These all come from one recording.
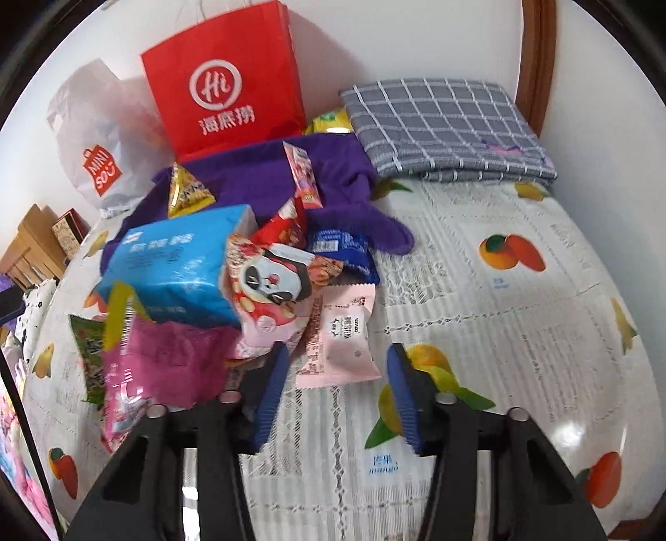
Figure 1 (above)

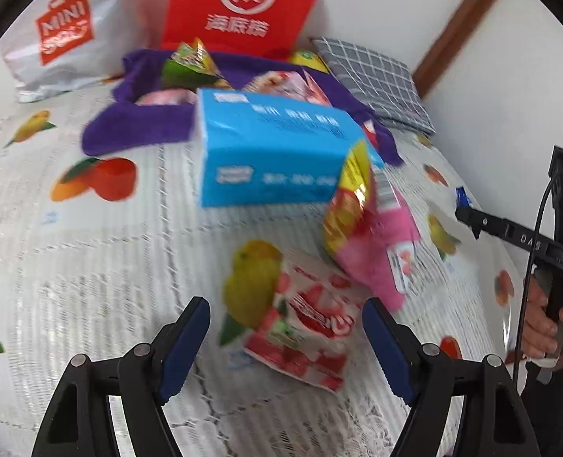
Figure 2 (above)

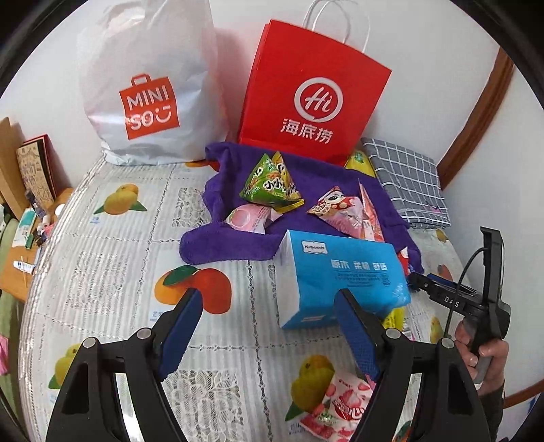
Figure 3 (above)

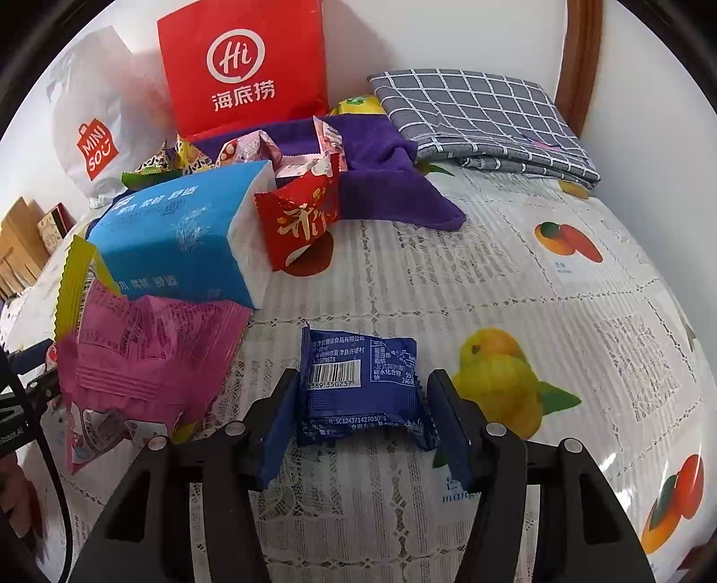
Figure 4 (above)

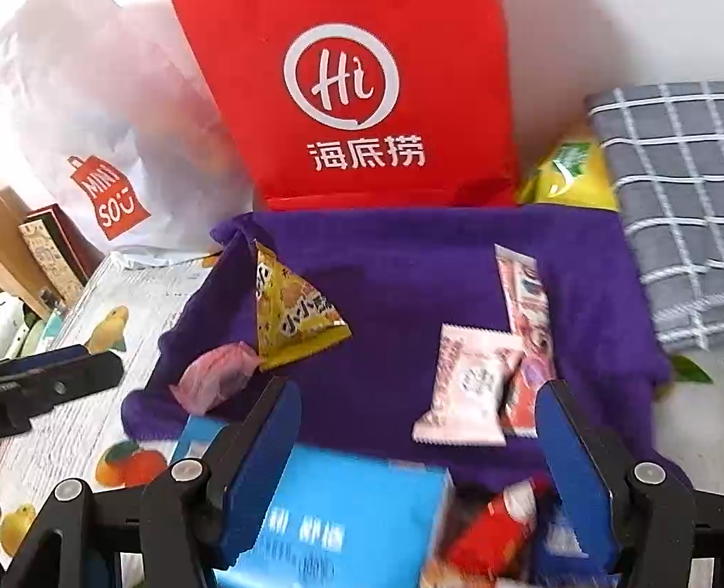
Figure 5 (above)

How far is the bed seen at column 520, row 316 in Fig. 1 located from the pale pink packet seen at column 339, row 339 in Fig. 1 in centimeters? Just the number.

14.8

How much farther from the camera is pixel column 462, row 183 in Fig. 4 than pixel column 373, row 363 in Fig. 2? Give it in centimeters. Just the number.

10.3

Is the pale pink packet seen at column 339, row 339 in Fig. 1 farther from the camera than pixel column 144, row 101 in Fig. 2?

no

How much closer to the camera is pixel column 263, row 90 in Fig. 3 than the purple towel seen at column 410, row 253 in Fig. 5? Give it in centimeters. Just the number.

8.1

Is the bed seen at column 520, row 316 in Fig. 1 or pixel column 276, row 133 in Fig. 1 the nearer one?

bed seen at column 520, row 316 in Fig. 1

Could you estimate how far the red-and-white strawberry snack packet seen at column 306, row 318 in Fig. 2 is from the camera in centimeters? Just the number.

12.7

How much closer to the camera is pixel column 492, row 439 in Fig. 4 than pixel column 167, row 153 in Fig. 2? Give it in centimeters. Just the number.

12.7

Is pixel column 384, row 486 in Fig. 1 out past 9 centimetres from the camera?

yes

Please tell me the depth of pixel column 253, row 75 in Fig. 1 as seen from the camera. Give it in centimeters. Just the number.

25.5

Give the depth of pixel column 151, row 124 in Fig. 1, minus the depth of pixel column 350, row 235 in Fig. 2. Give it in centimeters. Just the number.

15.3

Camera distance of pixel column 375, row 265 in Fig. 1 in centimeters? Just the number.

21.6

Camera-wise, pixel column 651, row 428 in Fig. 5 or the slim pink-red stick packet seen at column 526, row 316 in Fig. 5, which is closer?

pixel column 651, row 428 in Fig. 5

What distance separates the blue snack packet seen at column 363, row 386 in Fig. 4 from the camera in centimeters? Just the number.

10.5

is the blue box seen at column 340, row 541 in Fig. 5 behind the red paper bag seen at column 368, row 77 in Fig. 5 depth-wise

no

